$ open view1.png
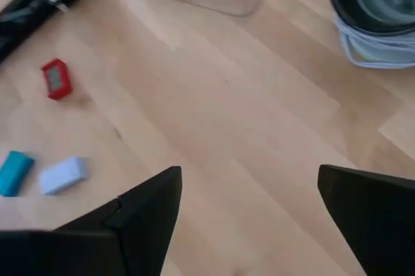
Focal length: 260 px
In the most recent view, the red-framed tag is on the left.
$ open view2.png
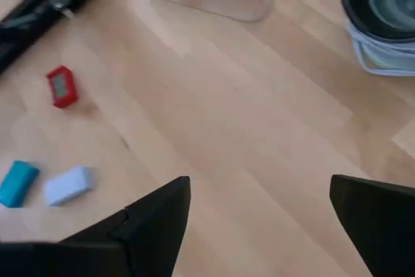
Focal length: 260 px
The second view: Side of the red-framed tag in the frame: left.
